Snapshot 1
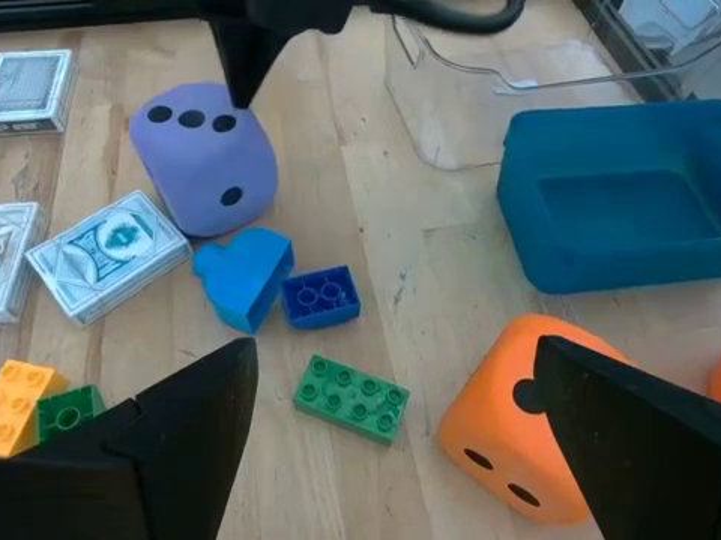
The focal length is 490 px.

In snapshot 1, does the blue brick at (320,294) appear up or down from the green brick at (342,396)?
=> up
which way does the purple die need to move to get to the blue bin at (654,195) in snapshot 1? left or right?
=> right
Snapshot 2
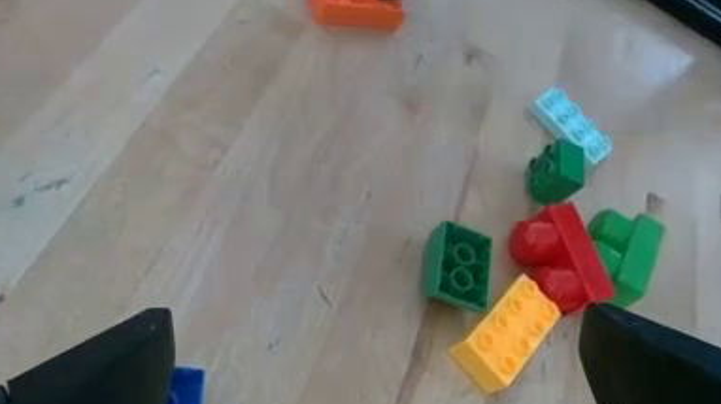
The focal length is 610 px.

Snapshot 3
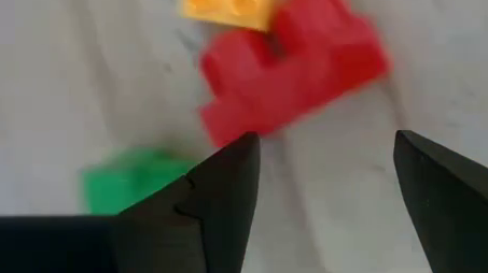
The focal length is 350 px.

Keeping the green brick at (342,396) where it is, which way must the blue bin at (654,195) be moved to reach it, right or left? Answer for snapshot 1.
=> left
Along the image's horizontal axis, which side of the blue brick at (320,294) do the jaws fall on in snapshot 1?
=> right
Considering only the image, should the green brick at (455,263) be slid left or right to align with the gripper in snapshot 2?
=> left
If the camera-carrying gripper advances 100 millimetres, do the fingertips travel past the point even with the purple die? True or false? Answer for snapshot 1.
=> false
